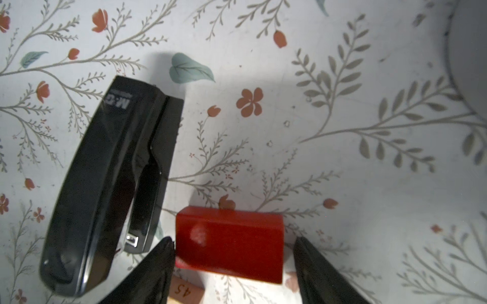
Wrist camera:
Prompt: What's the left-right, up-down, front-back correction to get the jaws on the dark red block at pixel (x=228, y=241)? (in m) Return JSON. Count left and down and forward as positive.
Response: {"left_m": 0.004, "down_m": -0.007, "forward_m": -0.003}

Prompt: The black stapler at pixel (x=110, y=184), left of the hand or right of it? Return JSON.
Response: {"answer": "left"}

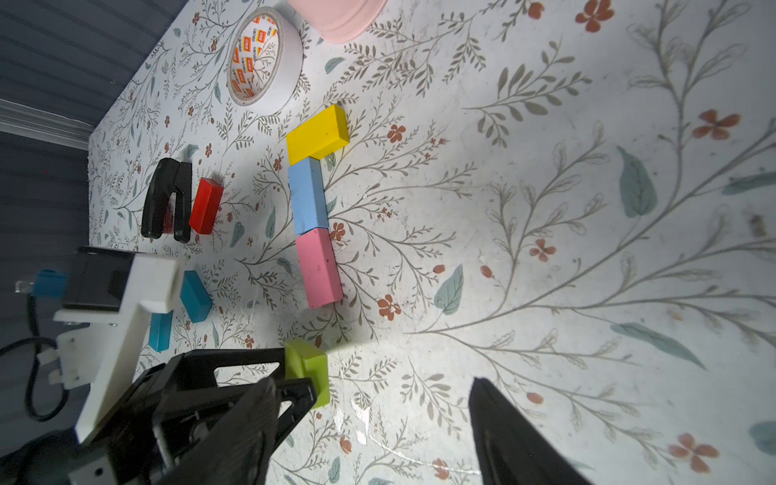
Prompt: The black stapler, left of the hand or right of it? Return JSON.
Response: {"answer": "left"}

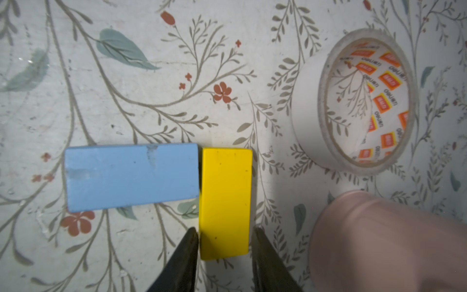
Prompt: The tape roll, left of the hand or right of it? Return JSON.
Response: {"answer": "right"}

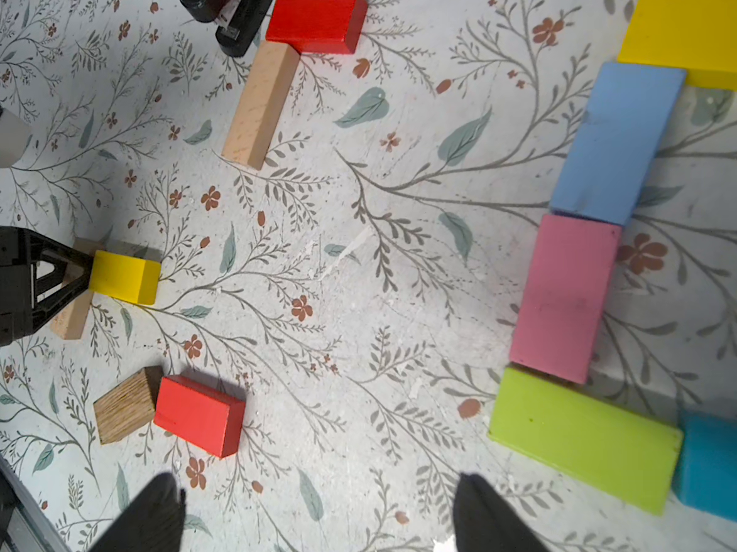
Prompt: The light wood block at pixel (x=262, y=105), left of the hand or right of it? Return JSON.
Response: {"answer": "left"}

